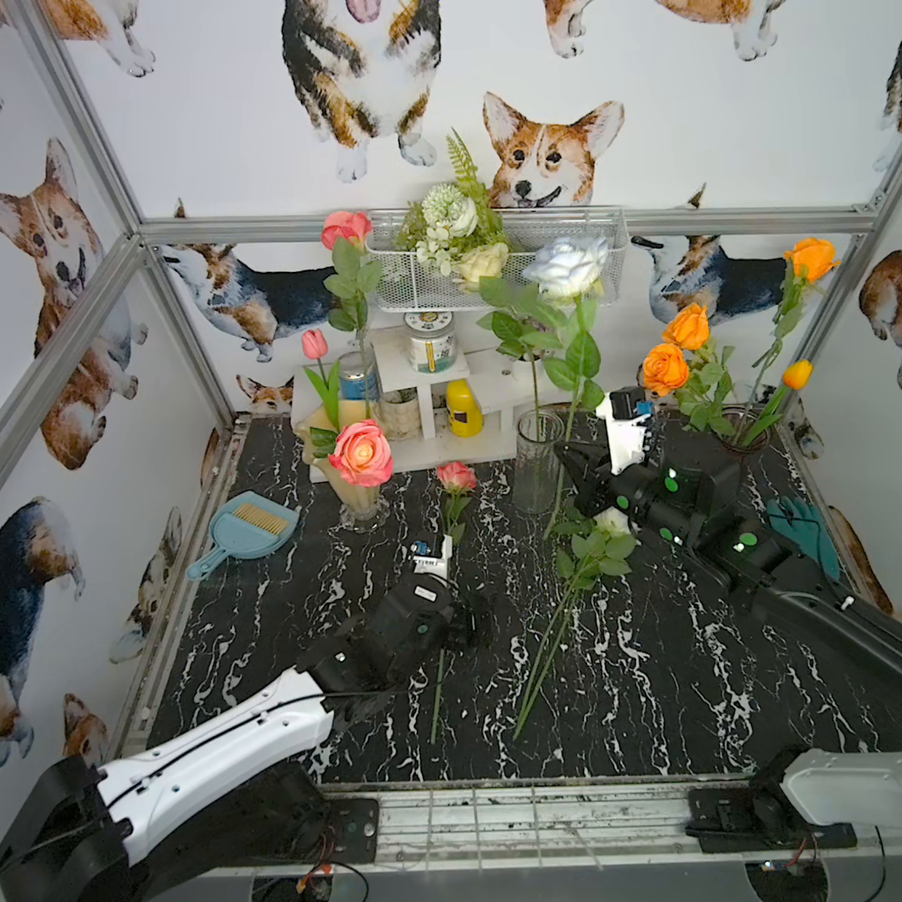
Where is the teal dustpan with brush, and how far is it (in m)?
(252, 524), 1.051 m
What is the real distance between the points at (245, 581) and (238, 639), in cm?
10.2
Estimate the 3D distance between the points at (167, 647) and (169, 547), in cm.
19.1
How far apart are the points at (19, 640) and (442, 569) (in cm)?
50.9
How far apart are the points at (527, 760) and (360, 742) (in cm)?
23.5
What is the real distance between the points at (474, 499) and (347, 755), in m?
0.47
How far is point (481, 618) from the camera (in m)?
0.72
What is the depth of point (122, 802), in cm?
42.7
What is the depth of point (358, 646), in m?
0.62
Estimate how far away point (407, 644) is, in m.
0.60
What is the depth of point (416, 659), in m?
0.64
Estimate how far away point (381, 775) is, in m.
0.80
